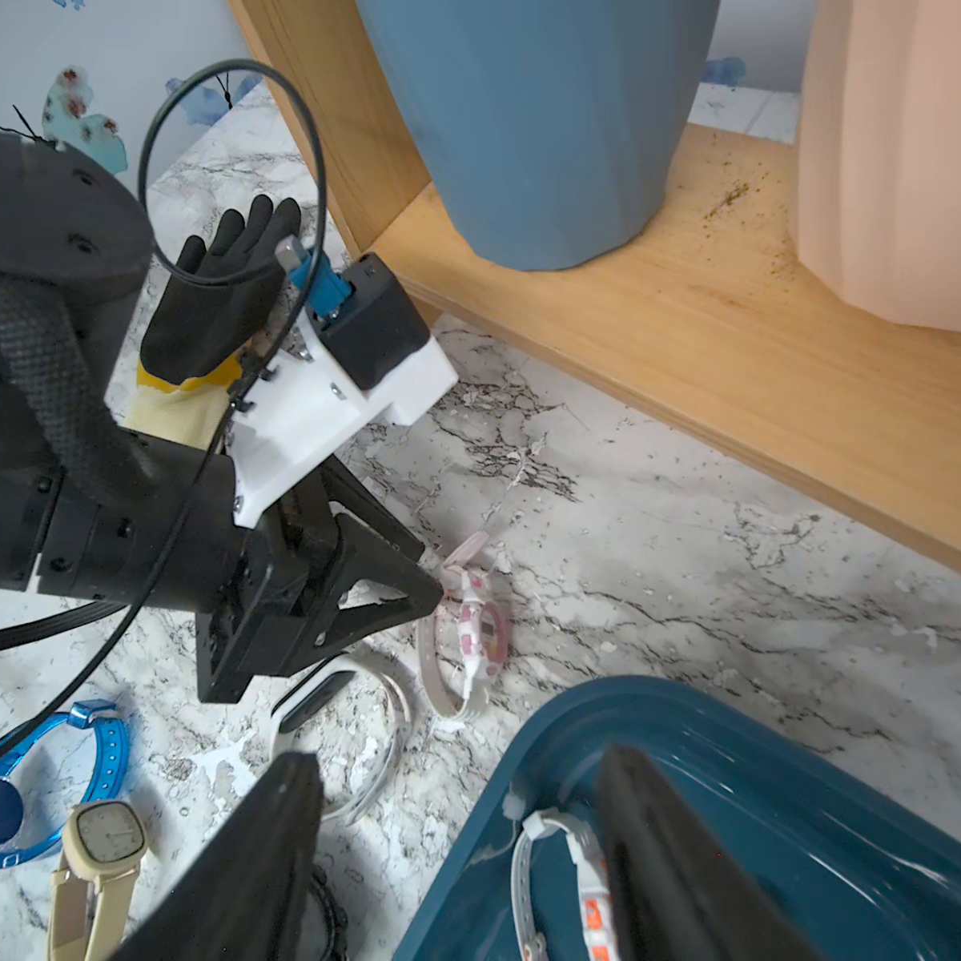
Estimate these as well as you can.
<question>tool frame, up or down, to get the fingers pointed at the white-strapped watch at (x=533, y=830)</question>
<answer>Down</answer>
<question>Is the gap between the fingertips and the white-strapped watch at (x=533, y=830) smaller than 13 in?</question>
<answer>Yes</answer>
